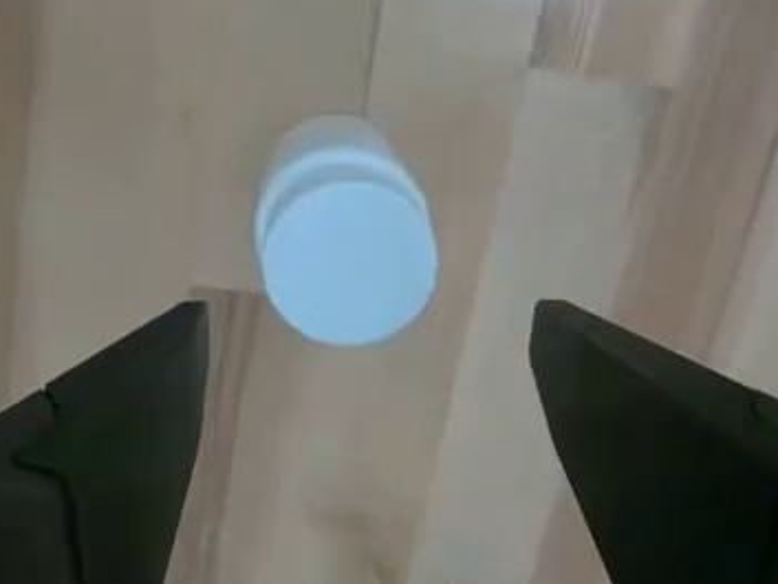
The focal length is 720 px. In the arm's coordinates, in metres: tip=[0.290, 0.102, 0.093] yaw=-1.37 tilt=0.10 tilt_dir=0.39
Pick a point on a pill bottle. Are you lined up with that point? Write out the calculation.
Pill bottle: pixel (347, 234)
Going straight down, the gripper lands at: (362, 253)
Error right in the image ~ -0.003 m
Error up in the image ~ 0.004 m
Image right, in the arm's axes = (cos(yaw), sin(yaw)) = (cos(-1.37), sin(-1.37)) = (0.199, -0.980)
Image up, in the arm's axes = (-sin(yaw), cos(yaw)) = (0.980, 0.199)
Move = error right * image right + error up * image up = -0.003 * (0.199, -0.980) + 0.004 * (0.980, 0.199) = (0.003, 0.004) m
New position = tip + move = (0.290, 0.102) + (0.003, 0.004) = (0.293, 0.106) m
Length of the move = sqrt(0.003**2 + 0.004**2) = 0.005 m
Lined up (within 0.02 m)? 0.005 < 0.02, so yes
